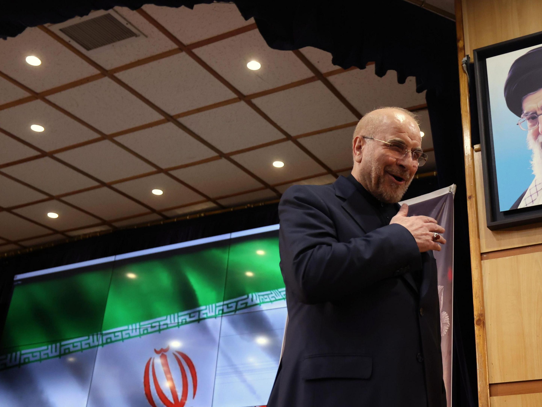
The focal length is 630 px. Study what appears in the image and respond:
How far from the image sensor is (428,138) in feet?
19.6

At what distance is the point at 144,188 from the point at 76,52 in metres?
2.36

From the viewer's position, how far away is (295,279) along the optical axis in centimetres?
127

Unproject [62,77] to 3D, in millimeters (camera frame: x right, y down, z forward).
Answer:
(-1679, -1018, 5163)

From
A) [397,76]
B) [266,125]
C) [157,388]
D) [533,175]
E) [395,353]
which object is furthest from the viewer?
[157,388]

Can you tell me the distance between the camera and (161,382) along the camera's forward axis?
6850mm

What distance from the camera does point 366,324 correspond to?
1.28m

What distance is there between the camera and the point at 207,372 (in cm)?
663

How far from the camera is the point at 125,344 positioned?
23.8 ft

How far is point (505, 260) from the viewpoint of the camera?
106 inches

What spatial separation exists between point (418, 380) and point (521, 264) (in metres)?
1.59

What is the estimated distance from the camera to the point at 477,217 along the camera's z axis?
9.35 ft

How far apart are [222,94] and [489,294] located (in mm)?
3286

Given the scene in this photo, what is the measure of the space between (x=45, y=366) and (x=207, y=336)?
2287 millimetres

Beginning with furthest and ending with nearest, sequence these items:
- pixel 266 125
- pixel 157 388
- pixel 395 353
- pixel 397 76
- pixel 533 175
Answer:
pixel 157 388, pixel 266 125, pixel 397 76, pixel 533 175, pixel 395 353

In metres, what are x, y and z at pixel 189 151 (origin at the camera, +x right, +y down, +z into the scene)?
(-0.80, -0.51, 6.26)

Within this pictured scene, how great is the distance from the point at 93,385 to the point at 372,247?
665 centimetres

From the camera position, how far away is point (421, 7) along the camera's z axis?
12.8 ft

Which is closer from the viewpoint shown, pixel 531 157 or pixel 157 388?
pixel 531 157

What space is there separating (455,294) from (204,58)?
262 cm

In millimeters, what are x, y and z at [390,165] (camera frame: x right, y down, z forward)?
(289, -92, 1517)

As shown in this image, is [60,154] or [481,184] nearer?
[481,184]
